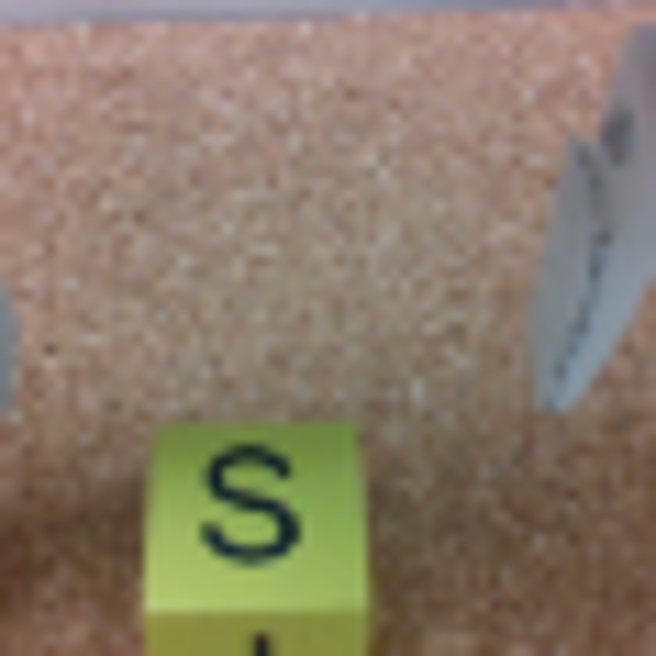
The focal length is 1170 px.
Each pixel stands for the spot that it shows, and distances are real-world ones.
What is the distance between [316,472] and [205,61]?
0.161 metres

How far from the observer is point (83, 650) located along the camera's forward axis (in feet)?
0.665

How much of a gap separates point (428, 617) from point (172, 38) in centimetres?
18.1

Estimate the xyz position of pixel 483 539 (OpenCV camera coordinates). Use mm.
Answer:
(29, 40, 219)

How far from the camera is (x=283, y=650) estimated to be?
0.180 meters

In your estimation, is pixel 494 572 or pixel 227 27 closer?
pixel 494 572

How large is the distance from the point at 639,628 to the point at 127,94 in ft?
0.600

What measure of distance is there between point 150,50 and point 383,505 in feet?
0.506

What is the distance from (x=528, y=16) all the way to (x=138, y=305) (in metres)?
0.146

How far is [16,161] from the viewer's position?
0.937ft

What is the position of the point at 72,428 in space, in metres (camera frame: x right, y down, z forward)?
(-0.051, 0.020, 0.233)

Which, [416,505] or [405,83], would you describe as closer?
[416,505]

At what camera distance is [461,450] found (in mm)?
232

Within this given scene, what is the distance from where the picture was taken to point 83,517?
220mm

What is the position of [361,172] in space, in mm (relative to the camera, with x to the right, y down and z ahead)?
(8, -38, 285)

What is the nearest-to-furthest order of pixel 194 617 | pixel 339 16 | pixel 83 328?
pixel 194 617 < pixel 83 328 < pixel 339 16

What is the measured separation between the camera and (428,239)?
0.271m

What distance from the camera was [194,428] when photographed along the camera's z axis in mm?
191

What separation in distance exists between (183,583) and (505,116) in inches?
6.72

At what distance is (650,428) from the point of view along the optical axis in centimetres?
23.6

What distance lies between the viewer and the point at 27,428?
0.765ft

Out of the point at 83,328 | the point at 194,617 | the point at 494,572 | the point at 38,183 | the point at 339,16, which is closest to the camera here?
the point at 194,617

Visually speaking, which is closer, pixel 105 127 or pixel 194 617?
pixel 194 617
